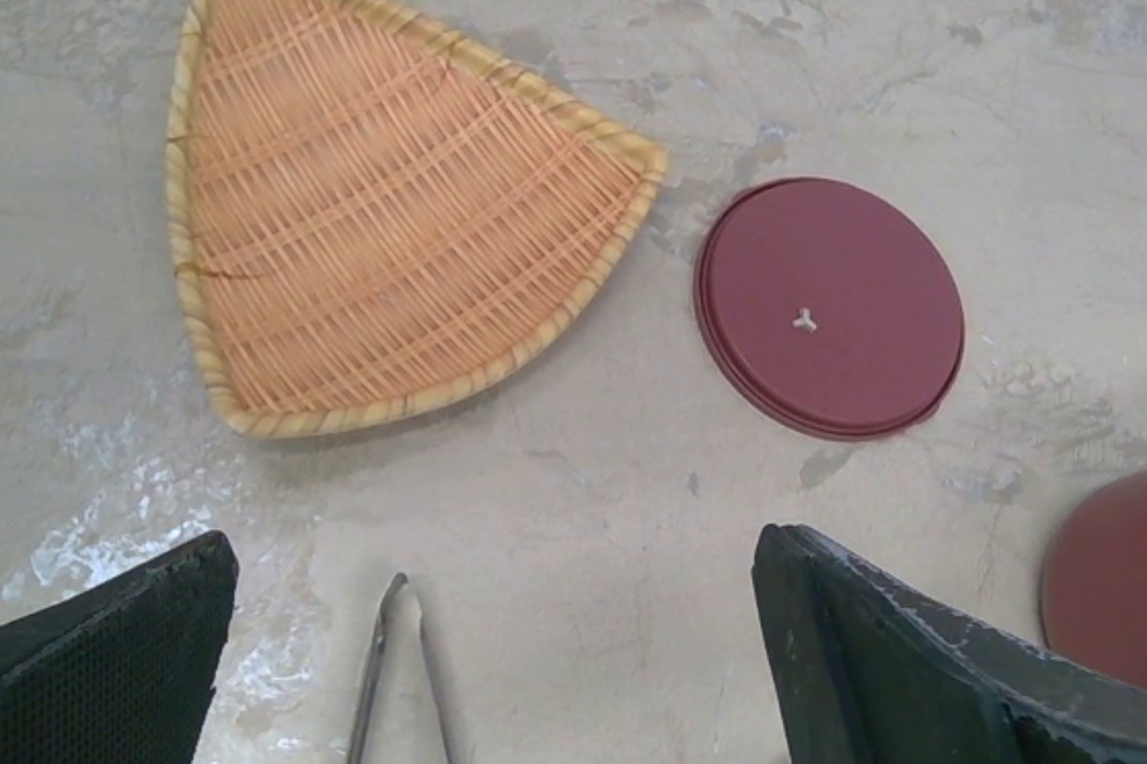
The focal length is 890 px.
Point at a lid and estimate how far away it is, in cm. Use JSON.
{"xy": [829, 315], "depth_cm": 44.1}
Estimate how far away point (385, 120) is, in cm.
42.9
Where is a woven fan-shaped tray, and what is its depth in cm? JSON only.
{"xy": [412, 198], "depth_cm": 42.7}
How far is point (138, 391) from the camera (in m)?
0.380
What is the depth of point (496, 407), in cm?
40.6
